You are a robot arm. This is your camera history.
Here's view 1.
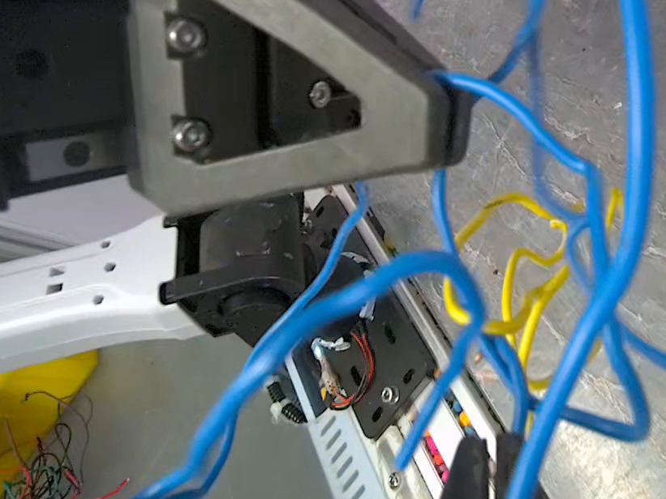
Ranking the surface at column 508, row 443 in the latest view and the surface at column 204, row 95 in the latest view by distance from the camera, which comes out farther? The surface at column 204, row 95 in the latest view.
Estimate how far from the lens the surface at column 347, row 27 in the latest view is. ~10.6 cm.
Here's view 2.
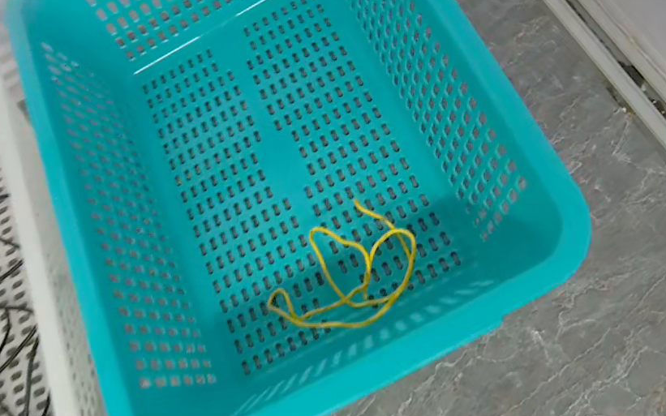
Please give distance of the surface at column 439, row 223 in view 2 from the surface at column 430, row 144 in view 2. ~5.3 cm.
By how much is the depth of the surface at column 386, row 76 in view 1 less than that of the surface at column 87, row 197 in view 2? 23.6 cm.
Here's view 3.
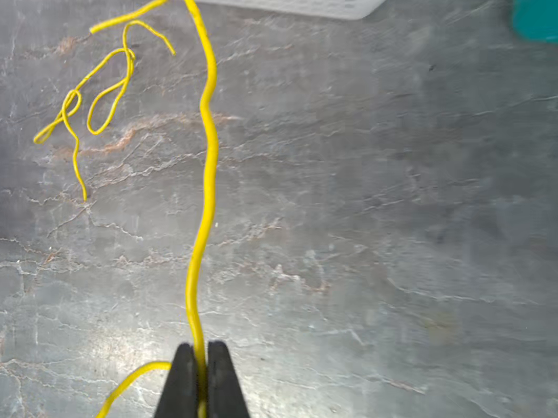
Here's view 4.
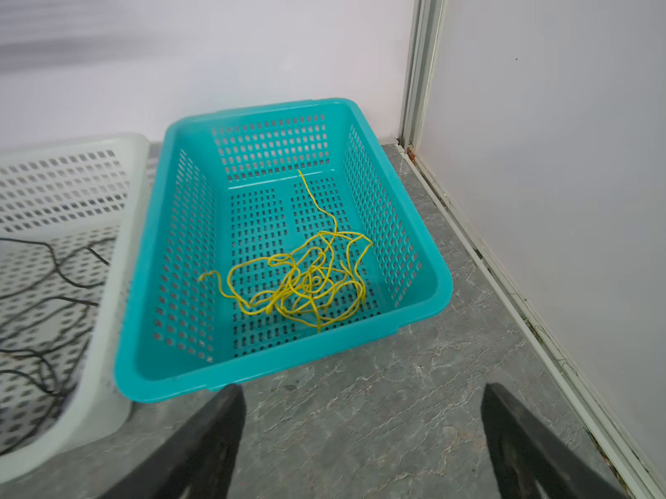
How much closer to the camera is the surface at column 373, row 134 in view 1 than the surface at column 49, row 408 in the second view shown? 27.8 cm.
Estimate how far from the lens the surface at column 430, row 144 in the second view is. ~39.3 cm.
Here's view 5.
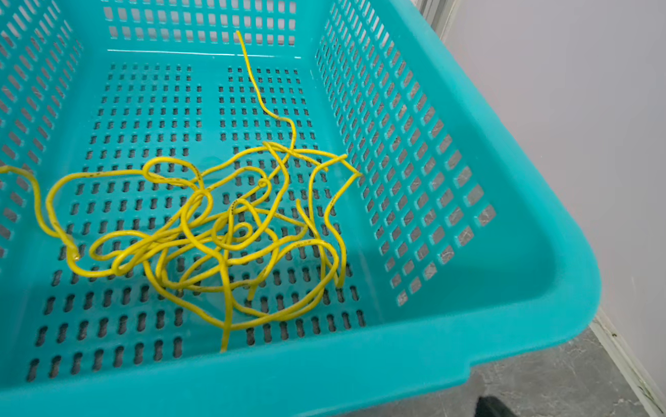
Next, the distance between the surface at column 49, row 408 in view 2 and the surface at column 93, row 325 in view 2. ~14.4 cm.
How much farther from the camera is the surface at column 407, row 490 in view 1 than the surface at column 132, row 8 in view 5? 10.7 cm.
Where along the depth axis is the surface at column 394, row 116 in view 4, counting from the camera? ~54.1 cm.
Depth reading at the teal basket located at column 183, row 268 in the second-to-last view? ~30.3 cm.
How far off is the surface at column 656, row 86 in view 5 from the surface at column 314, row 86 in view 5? ~25.3 cm.
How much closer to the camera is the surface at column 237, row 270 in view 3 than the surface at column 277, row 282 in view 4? 9.3 cm.
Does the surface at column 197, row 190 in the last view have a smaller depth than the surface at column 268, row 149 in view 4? Yes.
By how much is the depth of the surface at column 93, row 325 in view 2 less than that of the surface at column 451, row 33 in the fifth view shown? 13.6 cm.
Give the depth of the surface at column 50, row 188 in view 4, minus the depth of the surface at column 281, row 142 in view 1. 26.3 cm.
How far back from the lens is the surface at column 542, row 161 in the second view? ~28.4 cm.
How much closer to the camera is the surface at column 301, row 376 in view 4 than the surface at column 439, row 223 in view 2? 8.6 cm.
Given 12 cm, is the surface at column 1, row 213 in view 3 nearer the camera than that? No.
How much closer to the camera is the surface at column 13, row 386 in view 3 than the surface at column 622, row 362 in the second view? 6.9 cm.
